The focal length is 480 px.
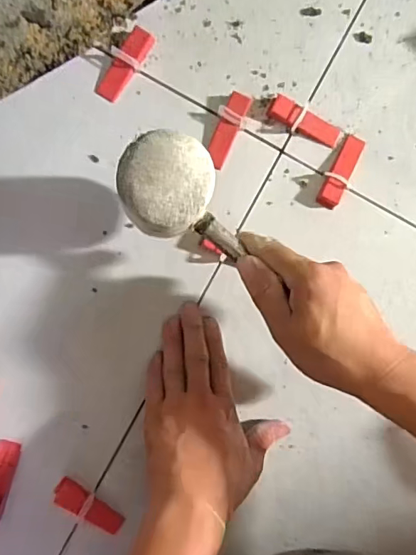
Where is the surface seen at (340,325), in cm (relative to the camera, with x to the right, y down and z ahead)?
(8.9, 3.2, 32.2)

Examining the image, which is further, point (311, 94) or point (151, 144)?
point (311, 94)

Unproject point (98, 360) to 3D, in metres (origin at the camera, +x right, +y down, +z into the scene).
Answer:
(-0.104, 0.079, 0.461)

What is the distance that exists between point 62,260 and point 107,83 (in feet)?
0.58

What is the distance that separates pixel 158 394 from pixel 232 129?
25.6cm

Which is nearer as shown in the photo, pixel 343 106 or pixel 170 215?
pixel 170 215

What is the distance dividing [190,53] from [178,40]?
0.65 inches

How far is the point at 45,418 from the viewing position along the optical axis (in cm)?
45.8

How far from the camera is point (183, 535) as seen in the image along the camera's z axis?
13.08 inches

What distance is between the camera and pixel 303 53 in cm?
46.7

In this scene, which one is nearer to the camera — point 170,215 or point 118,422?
point 170,215

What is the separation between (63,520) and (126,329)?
183 mm

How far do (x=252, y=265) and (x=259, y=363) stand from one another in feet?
0.47

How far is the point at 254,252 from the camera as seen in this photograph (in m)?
0.36

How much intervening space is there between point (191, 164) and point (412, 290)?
0.27 meters

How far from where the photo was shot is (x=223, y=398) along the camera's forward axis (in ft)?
1.37

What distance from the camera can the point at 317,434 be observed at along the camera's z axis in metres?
0.46

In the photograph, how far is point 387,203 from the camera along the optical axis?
46.4 centimetres

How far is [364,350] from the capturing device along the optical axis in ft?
1.04

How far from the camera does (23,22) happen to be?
0.42 m

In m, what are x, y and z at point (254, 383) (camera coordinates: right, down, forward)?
(0.044, 0.102, 0.463)
